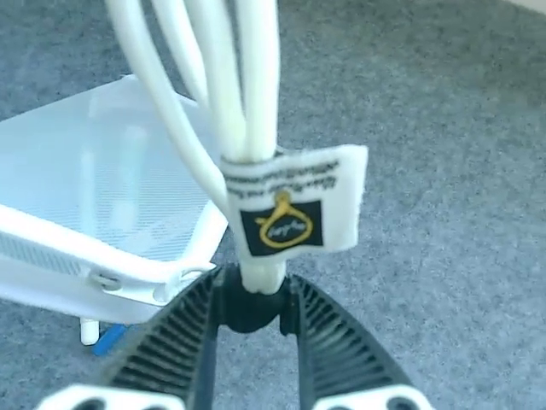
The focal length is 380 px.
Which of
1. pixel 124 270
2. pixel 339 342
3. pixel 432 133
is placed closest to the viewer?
pixel 339 342

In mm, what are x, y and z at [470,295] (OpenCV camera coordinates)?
(143, 69, 296)

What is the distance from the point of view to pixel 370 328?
0.283m

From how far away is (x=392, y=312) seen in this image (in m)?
0.287

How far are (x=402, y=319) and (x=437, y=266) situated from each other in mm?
51

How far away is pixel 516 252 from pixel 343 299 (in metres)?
0.147

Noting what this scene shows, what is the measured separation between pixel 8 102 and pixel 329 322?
13.21 inches

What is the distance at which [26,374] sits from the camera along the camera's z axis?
0.846ft

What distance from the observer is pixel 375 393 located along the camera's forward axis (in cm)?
7.8

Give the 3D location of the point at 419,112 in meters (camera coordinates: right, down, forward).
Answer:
(0.119, -0.081, 0.338)

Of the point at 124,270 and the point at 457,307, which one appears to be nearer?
the point at 124,270

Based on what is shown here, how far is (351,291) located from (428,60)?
0.733 feet

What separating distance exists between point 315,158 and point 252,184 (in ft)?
0.052

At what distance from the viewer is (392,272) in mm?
296

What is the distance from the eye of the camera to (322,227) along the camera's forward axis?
95 millimetres

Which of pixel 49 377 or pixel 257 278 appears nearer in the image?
pixel 257 278

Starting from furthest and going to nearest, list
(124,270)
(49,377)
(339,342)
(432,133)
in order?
(432,133) → (49,377) → (124,270) → (339,342)

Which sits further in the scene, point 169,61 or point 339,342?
point 169,61

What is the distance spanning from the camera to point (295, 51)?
345 mm

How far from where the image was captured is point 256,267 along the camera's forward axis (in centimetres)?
10.5

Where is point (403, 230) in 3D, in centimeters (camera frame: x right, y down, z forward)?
(9.6, 2.0, 30.6)

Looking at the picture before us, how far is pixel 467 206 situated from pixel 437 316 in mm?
94

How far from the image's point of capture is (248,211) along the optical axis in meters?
0.093
